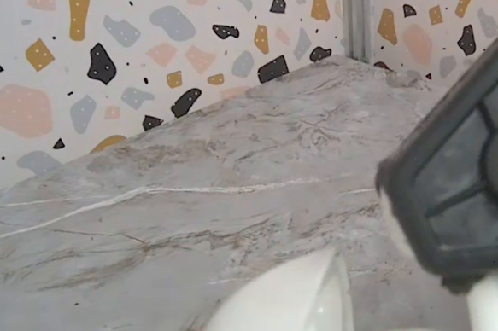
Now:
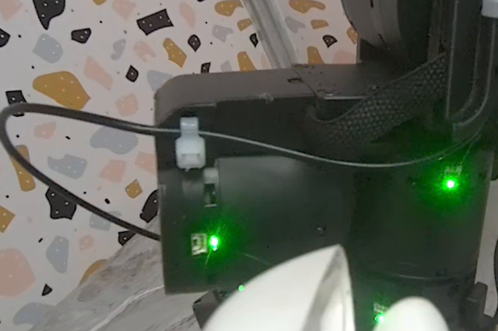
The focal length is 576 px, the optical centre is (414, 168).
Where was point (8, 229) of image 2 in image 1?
[44, 71]
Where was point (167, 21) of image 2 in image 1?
out of view
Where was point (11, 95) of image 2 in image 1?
out of view
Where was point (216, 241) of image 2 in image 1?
moved
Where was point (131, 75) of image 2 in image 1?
out of view
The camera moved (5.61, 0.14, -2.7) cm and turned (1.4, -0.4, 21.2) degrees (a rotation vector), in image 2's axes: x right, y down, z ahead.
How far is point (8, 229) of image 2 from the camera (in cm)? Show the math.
Match in image 1: (44, 71)
Lens distortion: small
Without the rotation = (44, 71) rotated by (-1.4, 0.4, -21.2) degrees = (43, 224)
Disparity in x = 43 - 8 = 35 px
Pixels from centre = 43 - 414 = -371 px
Depth = (focal length × move right - pixels from centre × move ahead) / disparity = (576 × 5.61 - (-371) × (-2.7)) / 35 = (3231.36 - 1001.7) / 35 = 2229.66 / 35 = 63.7 cm
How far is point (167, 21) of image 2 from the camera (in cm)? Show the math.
Match in image 1: out of view, so can't triangulate
Depth ≈ 81.7 cm
